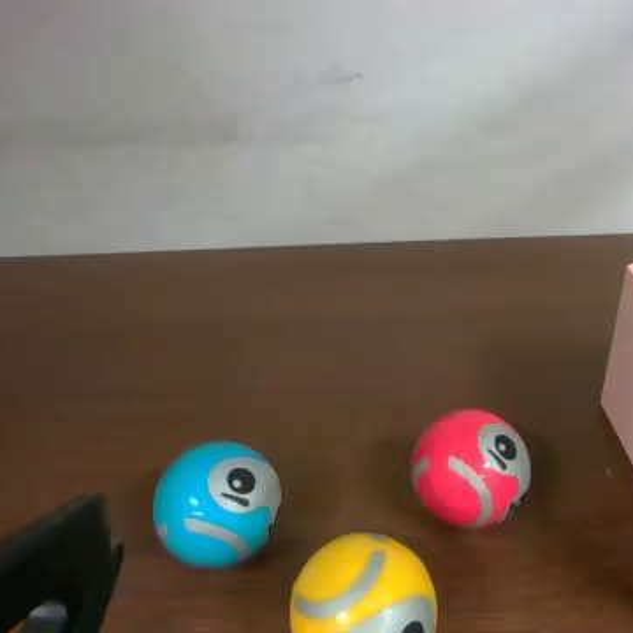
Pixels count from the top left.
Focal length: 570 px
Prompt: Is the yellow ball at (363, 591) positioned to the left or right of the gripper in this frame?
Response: Left.

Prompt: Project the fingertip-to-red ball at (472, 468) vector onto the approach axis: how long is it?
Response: 14 centimeters.

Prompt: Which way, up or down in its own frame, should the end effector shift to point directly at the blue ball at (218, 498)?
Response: Down.

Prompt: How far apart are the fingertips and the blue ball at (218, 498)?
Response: 18 centimeters.

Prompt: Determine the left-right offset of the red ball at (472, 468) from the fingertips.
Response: Right: 4 centimeters.

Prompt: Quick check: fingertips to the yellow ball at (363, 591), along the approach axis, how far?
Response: 7 centimeters.

